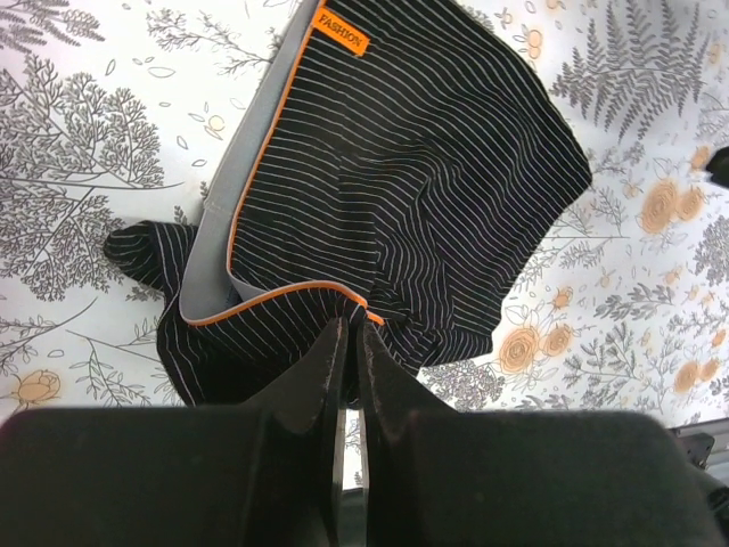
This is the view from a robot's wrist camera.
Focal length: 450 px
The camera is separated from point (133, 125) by 20.6 centimeters.
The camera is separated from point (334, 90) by 22.9 centimeters.
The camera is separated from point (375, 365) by 10.4 centimeters.
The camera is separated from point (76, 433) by 3.3 centimeters.
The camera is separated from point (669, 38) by 32.0 centimeters.
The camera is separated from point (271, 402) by 8.2 centimeters.
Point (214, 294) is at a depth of 22.3 centimeters.
